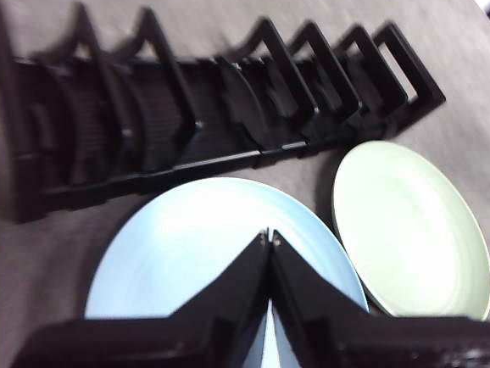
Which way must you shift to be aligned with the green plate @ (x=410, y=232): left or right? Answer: Right.
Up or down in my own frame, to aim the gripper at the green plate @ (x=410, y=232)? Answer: Down.
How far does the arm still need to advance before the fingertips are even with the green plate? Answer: 9.5 inches.
